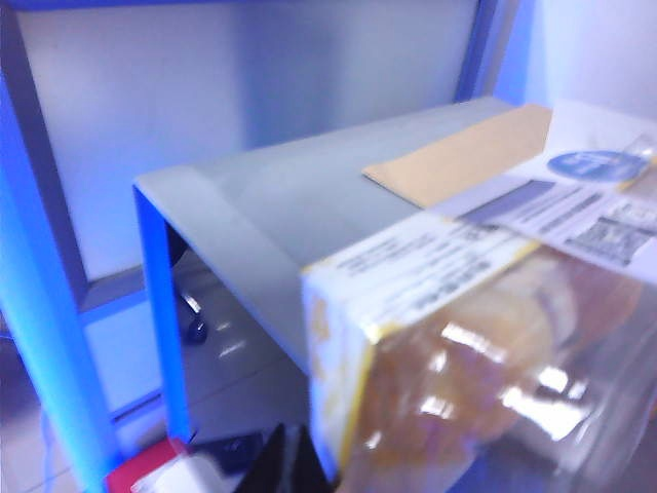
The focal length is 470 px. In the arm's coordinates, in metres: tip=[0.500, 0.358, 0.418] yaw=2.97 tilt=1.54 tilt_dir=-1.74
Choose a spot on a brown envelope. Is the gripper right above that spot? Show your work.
Brown envelope: at (425, 177)
Spot straight below the gripper: below the image
Error right in the image ≈ 0.061 m
Error up in the image ≈ 0.192 m
Image right, in the arm's axes = (cos(yaw), sin(yaw)) = (cos(2.97), sin(2.97)) = (-0.985, 0.171)
Image up, in the arm's axes = (-sin(yaw), cos(yaw)) = (-0.171, -0.985)
Move = error right × image right + error up × image up = 0.061 × (-0.985, 0.171) + 0.192 × (-0.171, -0.985) = (-0.093, -0.179) m
Goal = tip + move = (0.500, 0.358) + (-0.093, -0.179) = (0.407, 0.179) m
Length of the move = √((-0.093)² + (-0.179)²) = 0.202 m
Lined up (within 0.02 m)? 0.202 ≥ 0.02, so no
